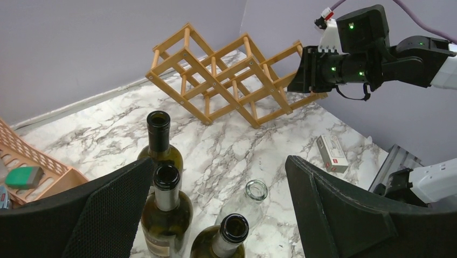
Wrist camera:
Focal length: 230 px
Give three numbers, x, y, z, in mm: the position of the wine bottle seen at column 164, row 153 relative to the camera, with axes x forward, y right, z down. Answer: [337, -96, 31]
